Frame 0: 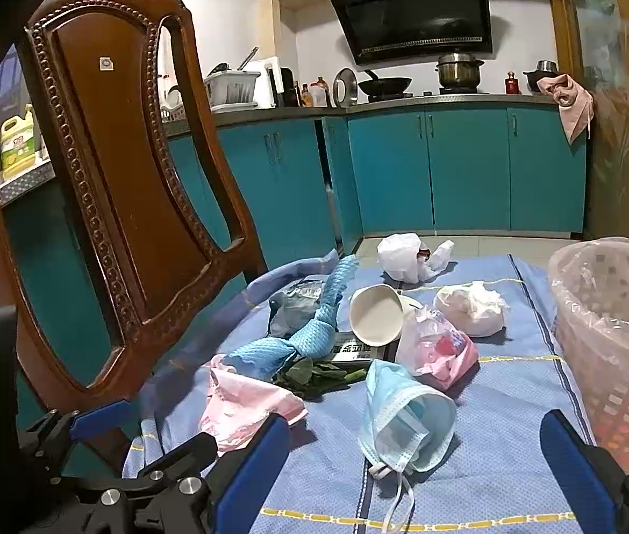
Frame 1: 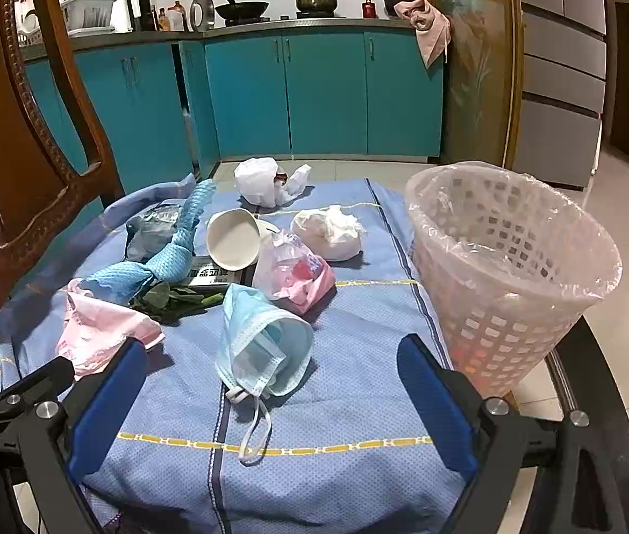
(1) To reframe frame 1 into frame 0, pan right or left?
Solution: left
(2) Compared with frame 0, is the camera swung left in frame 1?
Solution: no
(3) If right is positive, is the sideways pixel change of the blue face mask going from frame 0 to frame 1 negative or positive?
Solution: negative
